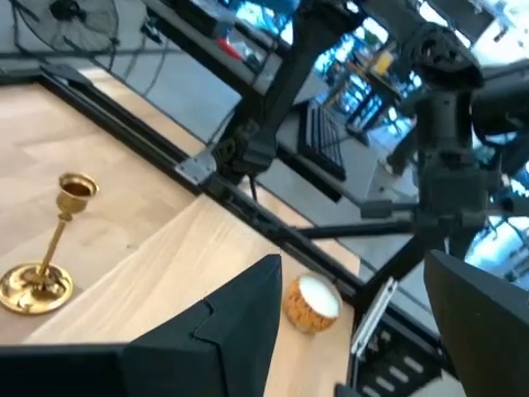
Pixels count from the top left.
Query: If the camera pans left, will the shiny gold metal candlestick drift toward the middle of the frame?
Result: yes
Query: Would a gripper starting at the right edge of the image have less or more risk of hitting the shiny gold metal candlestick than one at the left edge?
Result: less
